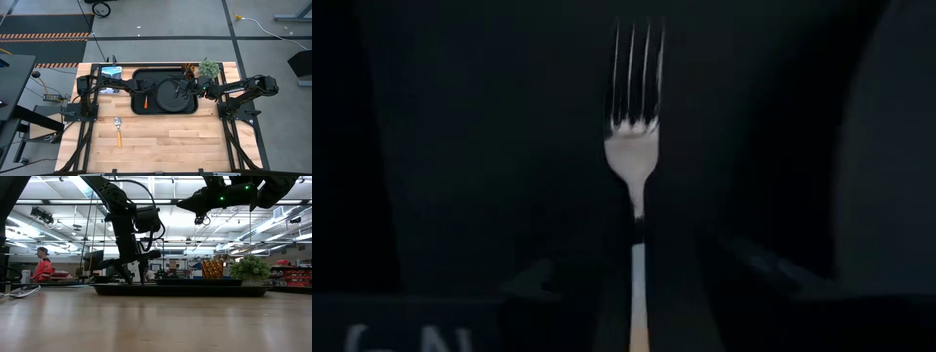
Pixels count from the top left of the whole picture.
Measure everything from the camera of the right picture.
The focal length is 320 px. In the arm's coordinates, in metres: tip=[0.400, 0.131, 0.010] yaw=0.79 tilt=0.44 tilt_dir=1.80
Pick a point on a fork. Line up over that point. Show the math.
Fork: at (632, 147)
Spot straight below the gripper: (643, 228)
Offset right in the picture ≈ -0.005 m
Offset up in the picture ≈ 0.032 m
Picture right, in the arm's axes = (cos(yaw), sin(yaw)) = (cos(0.79), sin(0.79)) = (0.704, 0.710)
Picture up, in the arm's axes = (-sin(yaw), cos(yaw)) = (-0.710, 0.704)
Move = offset right × picture right + offset up × picture up = -0.005 × (0.704, 0.710) + 0.032 × (-0.710, 0.704) = (-0.026, 0.019) m
New position = tip + move = (0.400, 0.131) + (-0.026, 0.019) = (0.374, 0.150) m
Length of the move = √((-0.026)² + 0.019²) = 0.032 m
Lined up already (within 0.02 m)? 0.032 ≥ 0.02, so no
